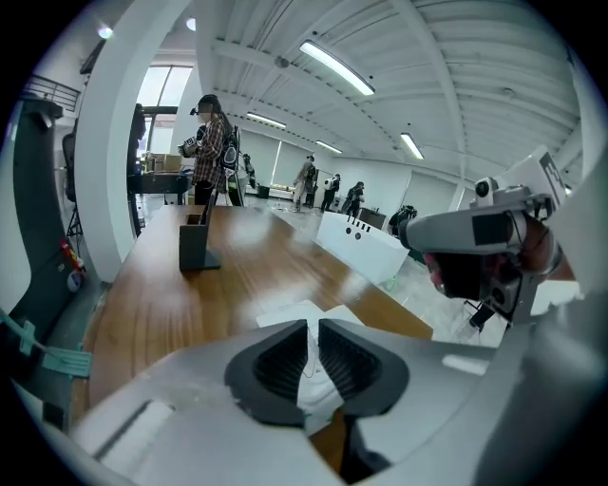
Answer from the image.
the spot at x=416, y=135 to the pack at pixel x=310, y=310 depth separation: 79.0 inches.
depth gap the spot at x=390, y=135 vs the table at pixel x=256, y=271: 94.6 inches.
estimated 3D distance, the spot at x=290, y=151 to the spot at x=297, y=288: 228.7 inches.
